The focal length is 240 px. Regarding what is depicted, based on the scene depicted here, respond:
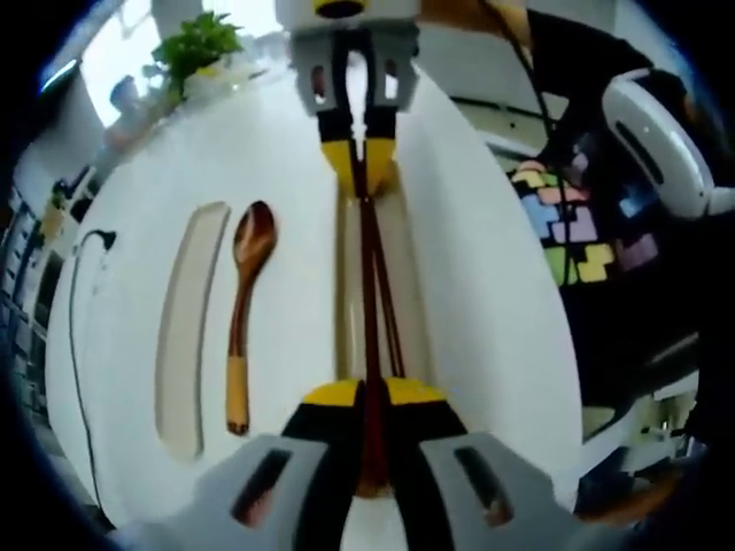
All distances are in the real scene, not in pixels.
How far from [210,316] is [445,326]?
0.580 feet

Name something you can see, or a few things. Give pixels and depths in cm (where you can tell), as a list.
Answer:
- potted plant (200, 40)
- black cable (108, 239)
- long cream cutlery case (402, 287): 16.0 cm
- coloured puzzle mat (569, 224)
- wooden spoon (238, 385): 12.8 cm

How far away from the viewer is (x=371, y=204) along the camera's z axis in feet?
0.623

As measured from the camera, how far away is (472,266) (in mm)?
166

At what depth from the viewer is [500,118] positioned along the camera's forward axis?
1678 millimetres

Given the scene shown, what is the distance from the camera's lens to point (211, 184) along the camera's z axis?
240 mm

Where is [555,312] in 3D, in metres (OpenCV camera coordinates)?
(0.138, 0.031, 0.143)

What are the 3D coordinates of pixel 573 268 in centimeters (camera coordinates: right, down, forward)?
(20.1, -0.4, 18.0)

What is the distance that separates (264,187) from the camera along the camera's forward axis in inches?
8.77

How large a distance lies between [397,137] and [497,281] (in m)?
0.202

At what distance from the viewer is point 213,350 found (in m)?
0.144

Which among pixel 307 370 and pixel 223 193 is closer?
pixel 307 370

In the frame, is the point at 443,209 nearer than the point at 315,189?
Yes

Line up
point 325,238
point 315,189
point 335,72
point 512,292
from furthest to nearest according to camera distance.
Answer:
point 315,189 → point 325,238 → point 512,292 → point 335,72

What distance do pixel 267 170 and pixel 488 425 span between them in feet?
1.027

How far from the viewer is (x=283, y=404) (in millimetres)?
127

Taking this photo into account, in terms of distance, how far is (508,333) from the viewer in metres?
0.141

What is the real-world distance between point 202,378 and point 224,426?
1.60 inches
